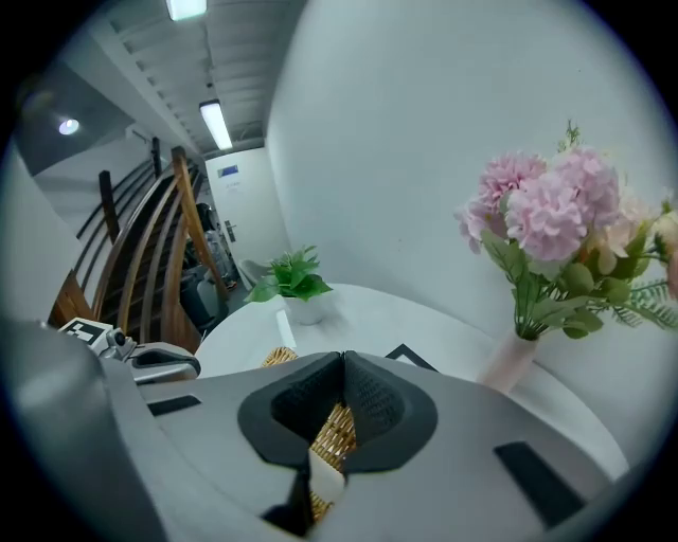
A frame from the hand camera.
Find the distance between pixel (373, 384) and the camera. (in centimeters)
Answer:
7.1cm.
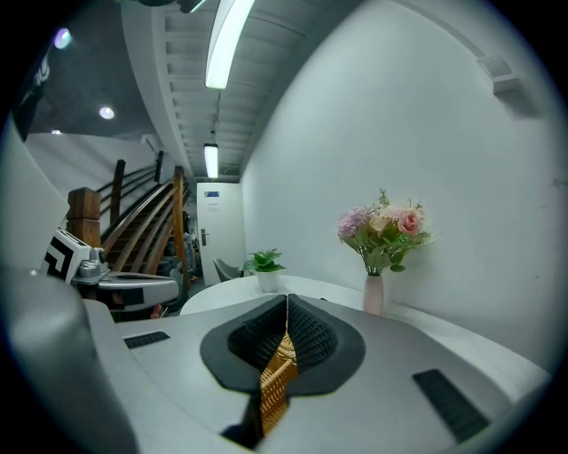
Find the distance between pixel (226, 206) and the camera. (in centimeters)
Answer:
255.5cm.
